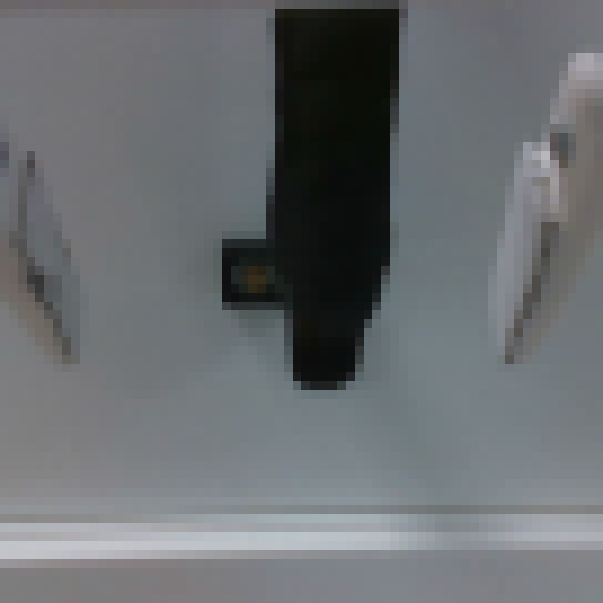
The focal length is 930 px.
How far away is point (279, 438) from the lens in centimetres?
32.9

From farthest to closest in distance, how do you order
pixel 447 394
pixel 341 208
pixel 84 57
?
1. pixel 447 394
2. pixel 84 57
3. pixel 341 208

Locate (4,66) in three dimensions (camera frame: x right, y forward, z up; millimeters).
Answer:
(-86, 274, 68)

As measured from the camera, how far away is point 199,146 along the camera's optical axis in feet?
0.94

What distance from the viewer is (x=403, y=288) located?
1.005 ft

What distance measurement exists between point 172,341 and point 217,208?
0.162ft

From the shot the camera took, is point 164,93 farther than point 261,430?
No

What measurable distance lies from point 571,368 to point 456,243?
63mm

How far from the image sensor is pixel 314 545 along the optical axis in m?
0.34

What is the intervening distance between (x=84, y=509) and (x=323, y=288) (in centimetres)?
16.1

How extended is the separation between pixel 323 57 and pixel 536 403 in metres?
0.17

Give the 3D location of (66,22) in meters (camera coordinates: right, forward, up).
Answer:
(-0.067, 0.271, 0.080)

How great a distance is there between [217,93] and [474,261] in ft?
0.32

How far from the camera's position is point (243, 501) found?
13.32 inches

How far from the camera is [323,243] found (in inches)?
8.56

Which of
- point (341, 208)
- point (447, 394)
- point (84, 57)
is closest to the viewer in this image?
point (341, 208)

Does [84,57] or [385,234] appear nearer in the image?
[385,234]

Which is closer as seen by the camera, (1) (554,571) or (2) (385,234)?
(2) (385,234)

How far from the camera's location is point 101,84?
27.7 centimetres

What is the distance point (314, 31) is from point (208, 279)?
11.9 cm

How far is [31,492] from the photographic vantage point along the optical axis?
0.33 metres

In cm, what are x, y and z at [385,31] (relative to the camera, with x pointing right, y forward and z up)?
(1.8, 20.1, 5.8)

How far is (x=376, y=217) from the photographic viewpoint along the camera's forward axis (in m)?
0.22
